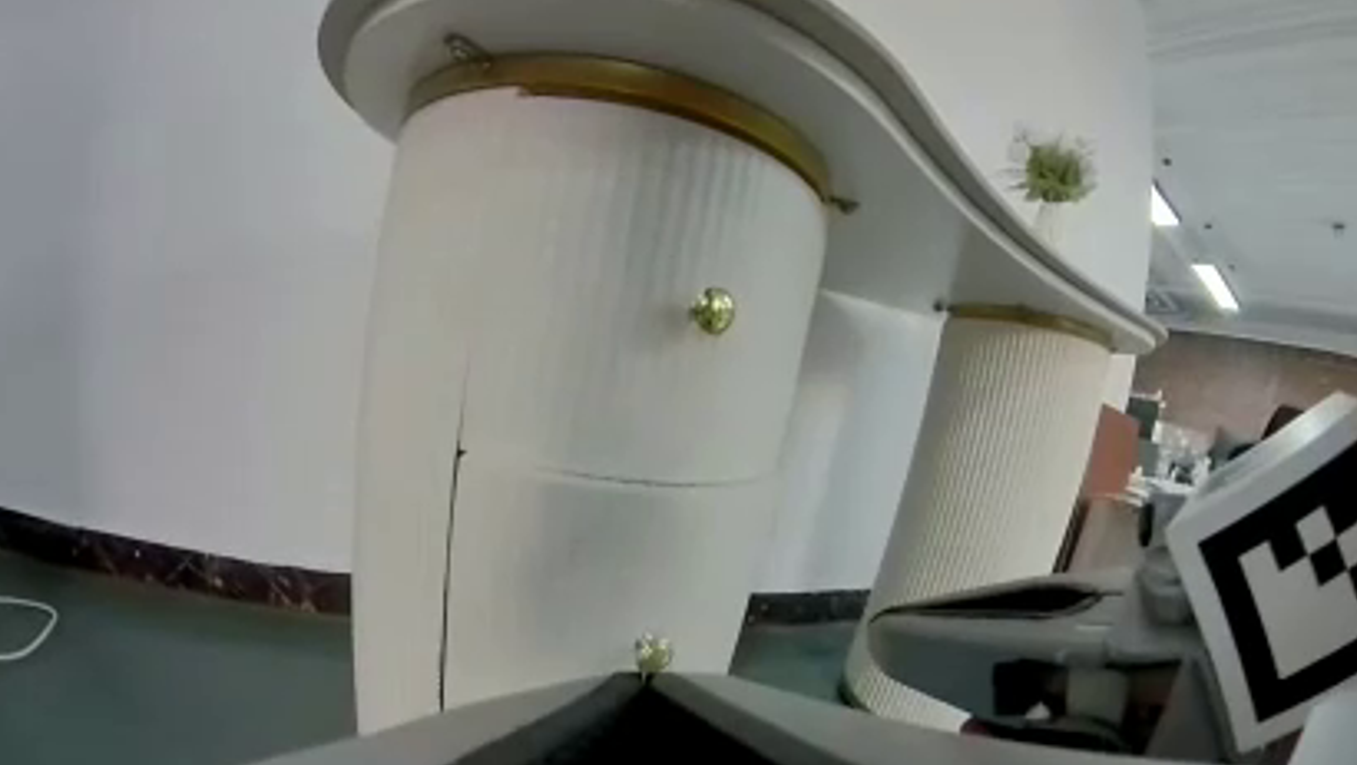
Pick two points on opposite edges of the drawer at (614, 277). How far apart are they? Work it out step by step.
Actual size: about 21.5 cm
Opposite edges: (596, 474), (631, 111)
Apparent size = sqrt((631 - 596)^2 + (474 - 111)^2) = 365 px
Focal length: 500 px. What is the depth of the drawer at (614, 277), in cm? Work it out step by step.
Depth = focal length * actual size / apparent size = 500 * 21.5 / 365 = 29.5 cm
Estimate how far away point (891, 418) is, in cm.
106.0
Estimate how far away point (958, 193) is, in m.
0.345
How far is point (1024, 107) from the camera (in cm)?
101.8
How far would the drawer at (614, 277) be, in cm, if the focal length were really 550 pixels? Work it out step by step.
Depth = focal length * actual size / apparent size = 550 * 21.5 / 365 = 32.4 cm
